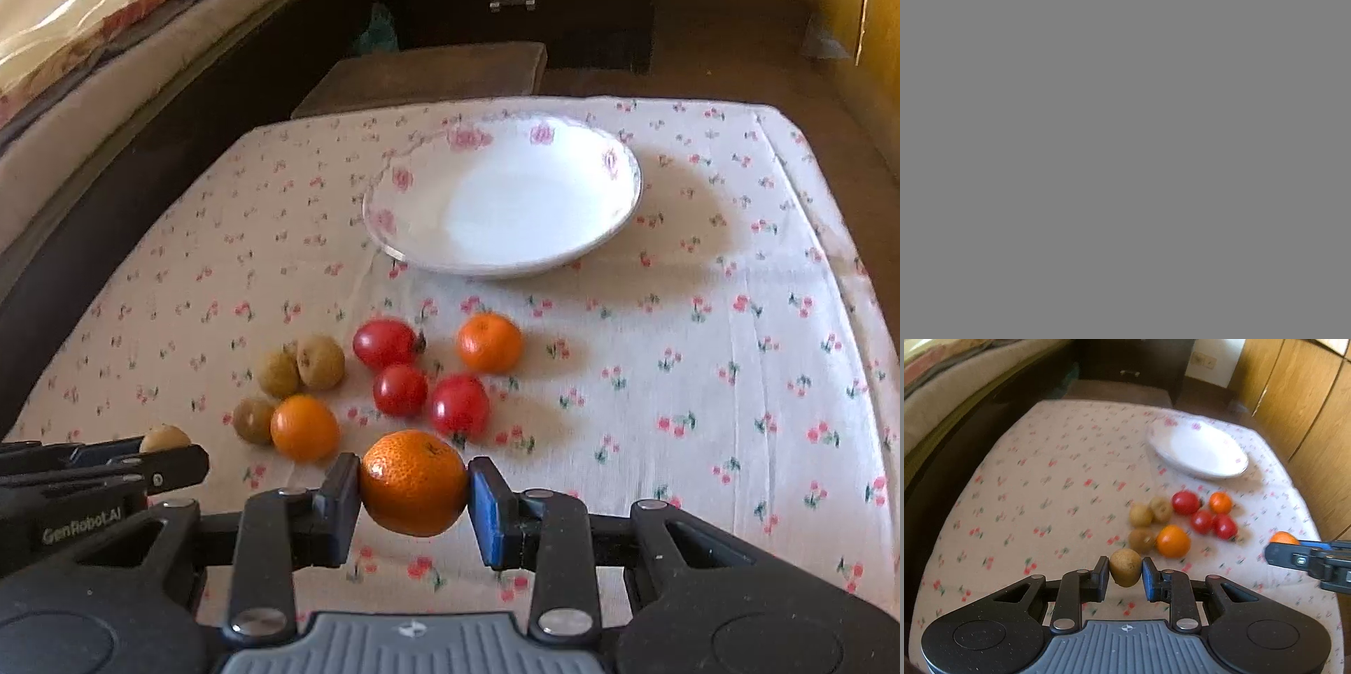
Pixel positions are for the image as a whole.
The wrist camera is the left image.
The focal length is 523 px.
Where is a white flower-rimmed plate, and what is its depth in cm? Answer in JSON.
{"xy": [505, 211], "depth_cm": 34.7}
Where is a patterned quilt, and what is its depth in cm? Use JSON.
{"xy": [22, 71], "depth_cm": 35.9}
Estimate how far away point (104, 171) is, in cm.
45.0
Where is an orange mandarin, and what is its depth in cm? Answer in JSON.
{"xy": [415, 482], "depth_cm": 12.8}
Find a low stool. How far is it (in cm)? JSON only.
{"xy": [429, 71], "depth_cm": 54.1}
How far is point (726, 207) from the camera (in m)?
0.304
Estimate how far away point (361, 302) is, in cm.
33.2
